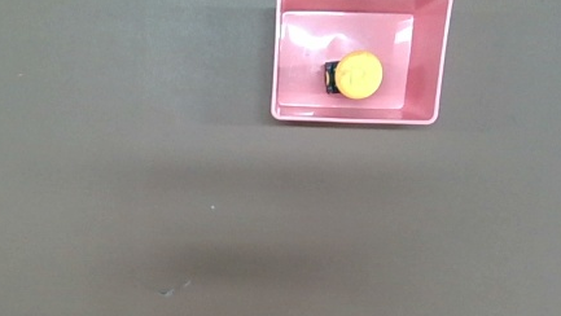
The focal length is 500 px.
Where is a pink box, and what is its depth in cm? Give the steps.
Position in the image: (324, 22)
Edges: (275, 52), (444, 57)
Size in pixels = √((444 - 275)² + (57 - 52)²) = 169 px
Actual size ≈ 15.4 cm
Depth = focal length · actual size / size in pixels = 500 · 15.4 / 169 = 45.6 cm
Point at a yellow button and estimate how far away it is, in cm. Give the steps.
Position in the image: (359, 73)
Edges: (358, 51), (358, 99)
Size in pixels = 99 - 51 = 48 px
Actual size ≈ 3.9 cm
Depth = focal length · actual size / size in pixels = 500 · 3.9 / 48 = 40.6 cm
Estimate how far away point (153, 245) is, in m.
0.550
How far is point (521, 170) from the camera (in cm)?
51.2
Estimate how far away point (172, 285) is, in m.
0.562
